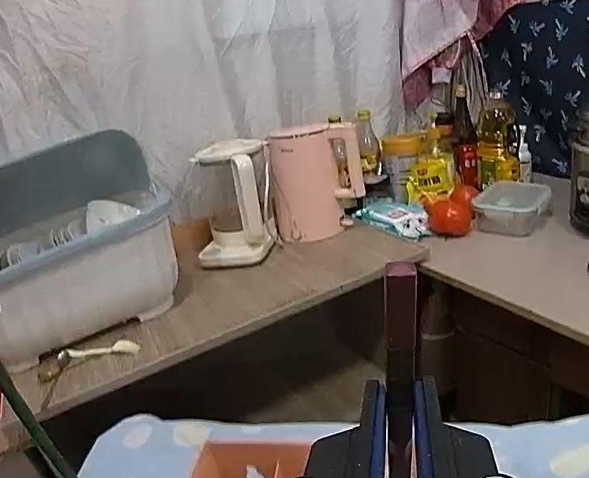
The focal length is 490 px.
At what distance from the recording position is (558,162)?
127.1cm

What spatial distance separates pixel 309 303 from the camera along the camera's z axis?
809 millimetres

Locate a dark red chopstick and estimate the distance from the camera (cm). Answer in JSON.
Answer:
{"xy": [400, 345], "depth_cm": 10.7}

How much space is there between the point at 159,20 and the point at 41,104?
0.956 feet

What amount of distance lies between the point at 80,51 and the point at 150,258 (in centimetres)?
46.5

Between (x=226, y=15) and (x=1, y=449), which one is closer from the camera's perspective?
(x=1, y=449)

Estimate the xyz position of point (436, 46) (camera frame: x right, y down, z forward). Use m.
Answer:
(0.369, -0.540, 1.246)

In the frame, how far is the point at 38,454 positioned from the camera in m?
0.700

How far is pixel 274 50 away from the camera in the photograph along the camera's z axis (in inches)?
43.62

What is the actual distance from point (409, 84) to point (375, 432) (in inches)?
52.02

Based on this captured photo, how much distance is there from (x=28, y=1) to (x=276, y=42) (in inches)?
23.13

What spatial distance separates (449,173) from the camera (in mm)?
1094

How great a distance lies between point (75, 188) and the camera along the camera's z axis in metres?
0.885

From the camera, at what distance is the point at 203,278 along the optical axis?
95.5 centimetres

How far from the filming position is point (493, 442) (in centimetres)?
47.4

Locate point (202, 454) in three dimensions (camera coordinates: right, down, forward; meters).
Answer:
(-0.084, 0.177, 0.380)

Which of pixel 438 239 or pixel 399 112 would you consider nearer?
pixel 438 239

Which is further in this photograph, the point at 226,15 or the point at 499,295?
the point at 226,15
